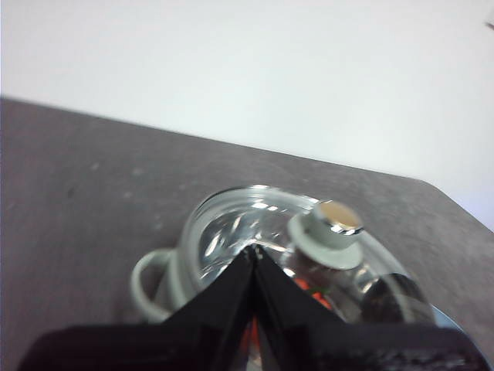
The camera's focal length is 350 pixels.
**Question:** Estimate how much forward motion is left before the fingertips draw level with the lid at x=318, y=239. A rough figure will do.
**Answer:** About 15 cm, forward only.

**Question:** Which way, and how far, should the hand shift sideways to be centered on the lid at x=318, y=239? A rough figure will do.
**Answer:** Something like 6 cm to the right.

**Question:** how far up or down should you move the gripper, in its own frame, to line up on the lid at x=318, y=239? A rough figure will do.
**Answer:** Move 7 cm down.

